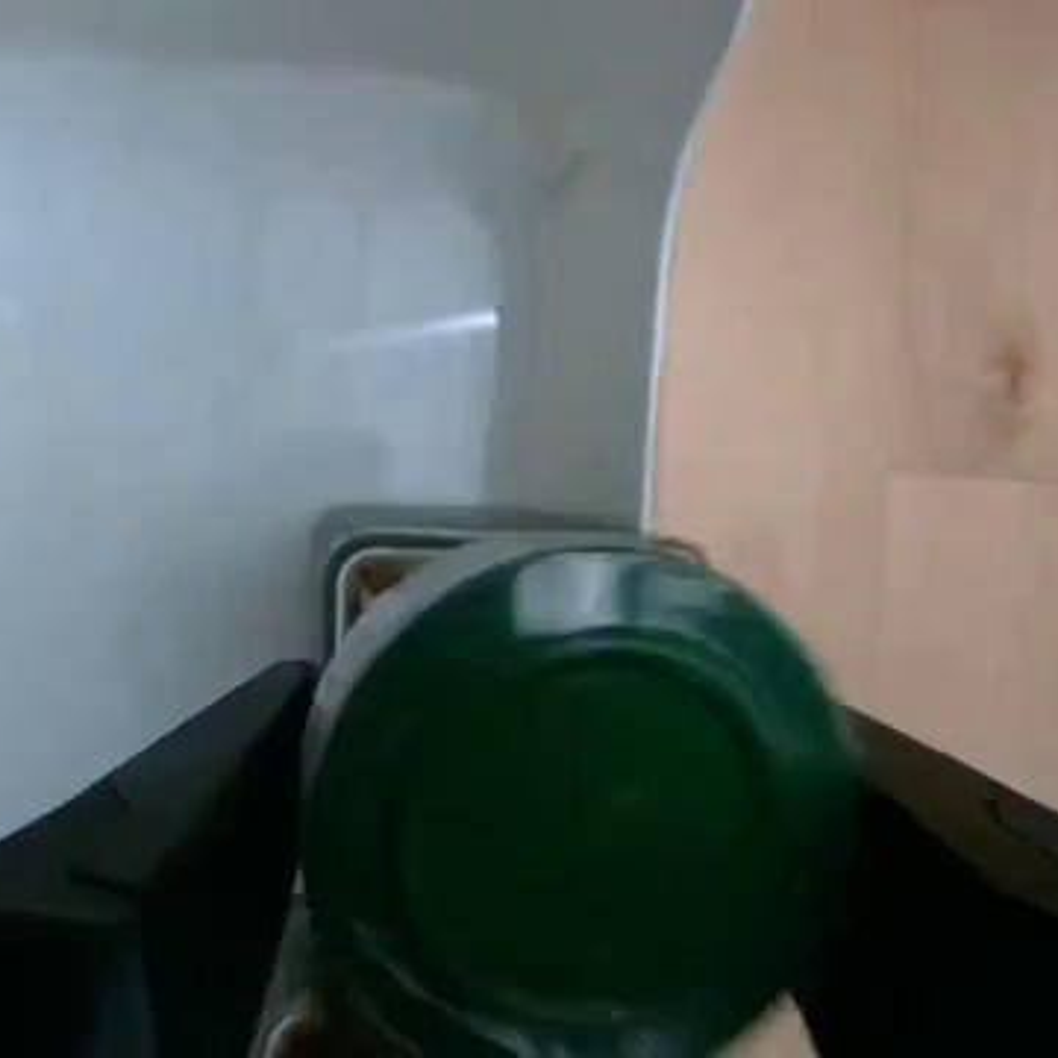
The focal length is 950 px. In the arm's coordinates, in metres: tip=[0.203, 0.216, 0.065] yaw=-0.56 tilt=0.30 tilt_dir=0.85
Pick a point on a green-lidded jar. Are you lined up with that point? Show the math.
Green-lidded jar: at (577, 794)
Spot straight below the gripper: (519, 695)
Offset right in the picture ~ -0.001 m
Offset up in the picture ~ 0.001 m
Picture right, in the arm's axes = (cos(yaw), sin(yaw)) = (cos(-0.56), sin(-0.56)) = (0.847, -0.531)
Picture up, in the arm's axes = (-sin(yaw), cos(yaw)) = (0.531, 0.847)
Move = offset right * picture right + offset up * picture up = -0.001 * (0.847, -0.531) + 0.001 * (0.531, 0.847) = (0.000, 0.001) m
New position = tip + move = (0.203, 0.216) + (0.000, 0.001) = (0.203, 0.217) m
Length of the move = sqrt(0.000**2 + 0.001**2) = 0.001 m
Lined up (within 0.02 m)? 0.001 < 0.02, so yes
